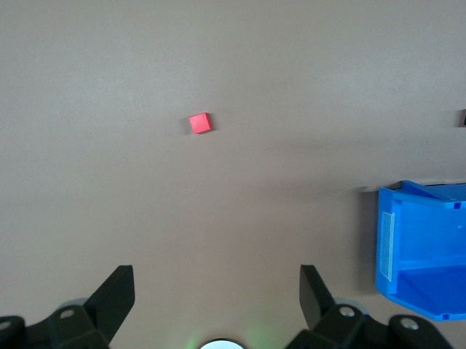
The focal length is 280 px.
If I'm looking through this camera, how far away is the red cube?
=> 0.57 meters or so.
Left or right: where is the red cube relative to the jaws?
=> Left for the red cube.
